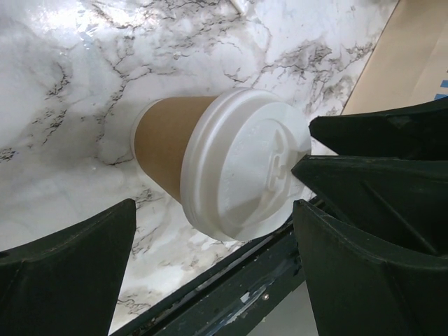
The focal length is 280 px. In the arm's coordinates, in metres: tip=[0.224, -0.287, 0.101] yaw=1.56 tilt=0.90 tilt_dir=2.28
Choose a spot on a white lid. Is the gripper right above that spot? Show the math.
White lid: pixel (240, 189)
Where the gripper would land: (214, 205)
Gap right in the image ≈ 0.003 m
Gap up in the image ≈ 0.014 m
Image right, in the arm's axes = (cos(yaw), sin(yaw)) = (cos(1.56), sin(1.56)) = (0.011, 1.000)
Image up, in the arm's axes = (-sin(yaw), cos(yaw)) = (-1.000, 0.011)
Move = gap right × image right + gap up × image up = 0.003 × (0.011, 1.000) + 0.014 × (-1.000, 0.011) = (-0.014, 0.003) m
New position = tip + move = (0.224, -0.287) + (-0.014, 0.003) = (0.210, -0.284) m
Length of the move = √((-0.014)² + 0.003²) = 0.014 m
Lined up (within 0.02 m)? 0.014 < 0.02, so yes
